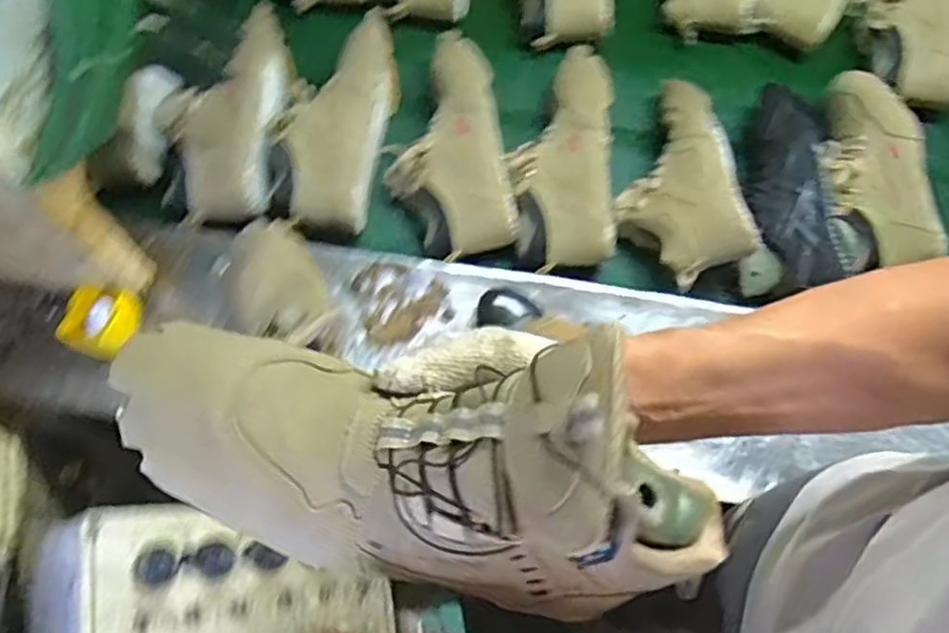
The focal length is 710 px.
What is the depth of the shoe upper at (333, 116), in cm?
88.6
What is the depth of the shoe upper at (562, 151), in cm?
87.4
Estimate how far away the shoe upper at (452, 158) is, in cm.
88.8
